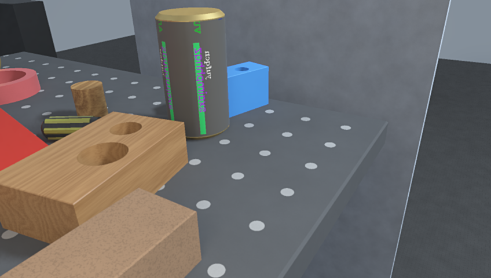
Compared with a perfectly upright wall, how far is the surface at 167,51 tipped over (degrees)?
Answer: 0
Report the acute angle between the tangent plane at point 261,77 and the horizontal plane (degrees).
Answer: 90
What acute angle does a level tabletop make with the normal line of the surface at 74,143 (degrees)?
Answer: 90
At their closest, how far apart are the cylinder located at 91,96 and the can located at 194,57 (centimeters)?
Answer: 8.8
